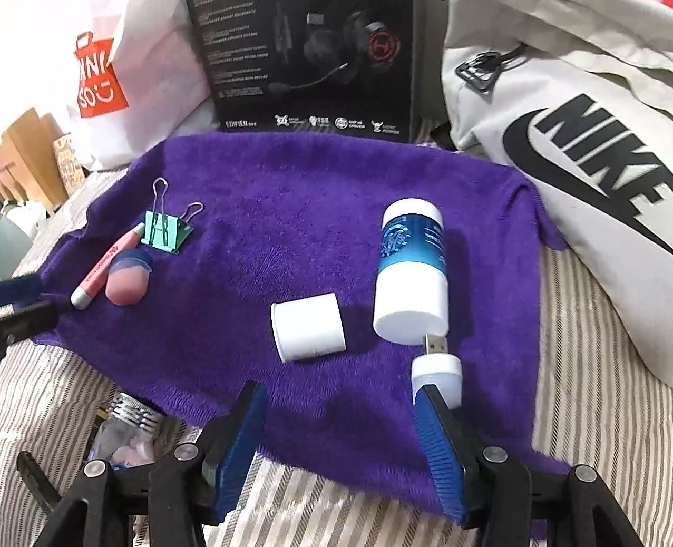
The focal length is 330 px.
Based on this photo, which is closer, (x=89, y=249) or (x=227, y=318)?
(x=227, y=318)

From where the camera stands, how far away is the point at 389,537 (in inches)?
4.18

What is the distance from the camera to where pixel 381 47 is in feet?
0.711

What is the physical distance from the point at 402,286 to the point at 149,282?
0.176m

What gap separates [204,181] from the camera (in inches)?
10.58

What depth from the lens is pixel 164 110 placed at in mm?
282

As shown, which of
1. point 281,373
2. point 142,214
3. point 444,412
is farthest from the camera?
point 142,214

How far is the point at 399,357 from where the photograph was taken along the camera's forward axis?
156 millimetres

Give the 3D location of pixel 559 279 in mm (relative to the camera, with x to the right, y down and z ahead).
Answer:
(150, 0, 181)

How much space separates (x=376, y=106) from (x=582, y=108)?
179 millimetres

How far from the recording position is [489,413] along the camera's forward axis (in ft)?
0.406

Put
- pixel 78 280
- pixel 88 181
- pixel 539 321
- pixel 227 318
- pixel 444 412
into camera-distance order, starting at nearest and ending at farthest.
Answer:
pixel 444 412 < pixel 539 321 < pixel 227 318 < pixel 78 280 < pixel 88 181

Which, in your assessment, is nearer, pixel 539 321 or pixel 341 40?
pixel 539 321

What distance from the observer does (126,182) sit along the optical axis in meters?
0.248

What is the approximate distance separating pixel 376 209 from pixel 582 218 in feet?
0.456

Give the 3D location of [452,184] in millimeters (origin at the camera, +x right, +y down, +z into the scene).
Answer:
(81, -64, 212)

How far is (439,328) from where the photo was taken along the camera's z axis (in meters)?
0.140

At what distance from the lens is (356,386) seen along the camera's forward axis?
149mm

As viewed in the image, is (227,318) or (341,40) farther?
(341,40)

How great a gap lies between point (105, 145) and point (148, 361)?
0.294 metres

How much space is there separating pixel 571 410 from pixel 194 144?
1.166 feet

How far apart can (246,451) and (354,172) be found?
0.205 metres

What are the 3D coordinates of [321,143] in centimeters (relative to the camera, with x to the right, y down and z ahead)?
(-1.1, -10.1, 23.7)
